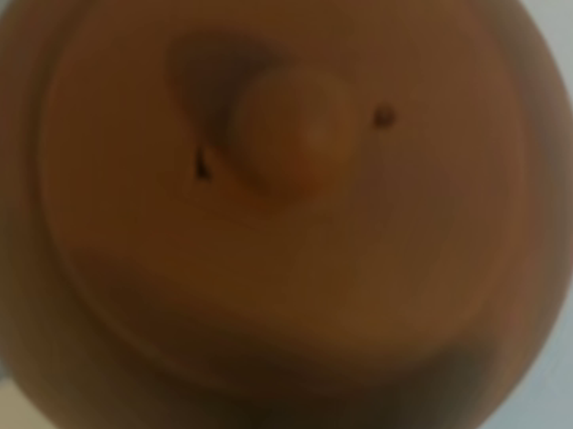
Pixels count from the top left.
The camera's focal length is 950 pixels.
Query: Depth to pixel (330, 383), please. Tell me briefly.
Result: It's about 10.8 cm away.
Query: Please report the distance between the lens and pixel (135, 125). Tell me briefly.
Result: Depth: 10.8 cm.
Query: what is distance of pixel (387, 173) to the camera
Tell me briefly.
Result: It's about 11.0 cm away.
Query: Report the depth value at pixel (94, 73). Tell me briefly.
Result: Maybe 10.8 cm.
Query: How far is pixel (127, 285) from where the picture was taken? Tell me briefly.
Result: I'd say 10.6 cm.
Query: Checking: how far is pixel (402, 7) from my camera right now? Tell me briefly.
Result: The camera is 11.2 cm from pixel (402, 7).
